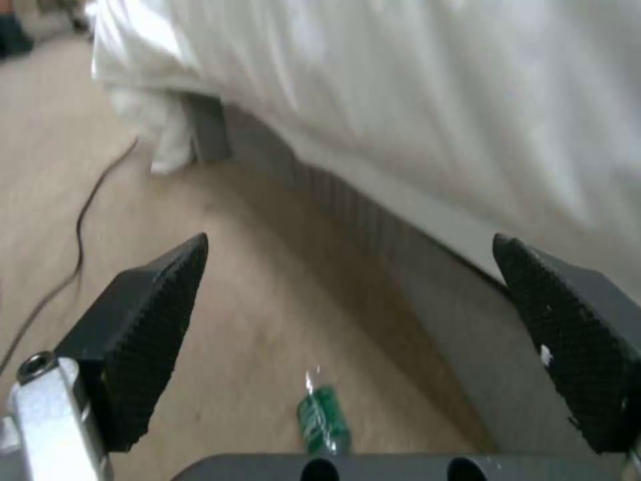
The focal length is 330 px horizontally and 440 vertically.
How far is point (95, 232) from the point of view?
0.744 metres

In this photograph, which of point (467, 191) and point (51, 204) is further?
point (51, 204)

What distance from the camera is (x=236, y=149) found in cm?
88.9

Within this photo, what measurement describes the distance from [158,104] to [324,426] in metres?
0.702

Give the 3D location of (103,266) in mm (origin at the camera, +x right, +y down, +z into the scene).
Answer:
(-457, 40, 680)

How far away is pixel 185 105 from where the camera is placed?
32.32 inches

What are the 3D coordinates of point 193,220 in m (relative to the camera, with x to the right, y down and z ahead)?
(-0.298, -0.036, 0.761)

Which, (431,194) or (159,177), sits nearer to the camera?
(431,194)

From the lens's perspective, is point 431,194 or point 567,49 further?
point 431,194

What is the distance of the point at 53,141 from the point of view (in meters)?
0.998

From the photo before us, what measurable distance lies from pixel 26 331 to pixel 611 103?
830 millimetres

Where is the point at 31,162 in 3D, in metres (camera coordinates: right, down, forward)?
(-0.835, -0.171, 0.932)

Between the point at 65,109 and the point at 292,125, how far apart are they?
1.139 meters

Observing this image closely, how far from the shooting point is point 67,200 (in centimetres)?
81.9

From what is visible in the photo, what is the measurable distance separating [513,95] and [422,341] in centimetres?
38.7

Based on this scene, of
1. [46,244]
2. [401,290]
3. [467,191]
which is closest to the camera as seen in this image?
[467,191]

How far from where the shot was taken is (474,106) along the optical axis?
239 millimetres

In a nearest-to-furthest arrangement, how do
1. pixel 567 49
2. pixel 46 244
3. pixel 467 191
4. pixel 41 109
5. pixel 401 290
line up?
pixel 567 49
pixel 467 191
pixel 401 290
pixel 46 244
pixel 41 109

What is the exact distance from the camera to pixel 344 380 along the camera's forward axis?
1.693ft

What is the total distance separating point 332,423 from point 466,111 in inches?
12.57

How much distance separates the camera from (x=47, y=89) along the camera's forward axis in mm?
1238

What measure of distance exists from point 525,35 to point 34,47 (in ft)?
6.786

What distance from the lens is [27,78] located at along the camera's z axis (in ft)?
4.280
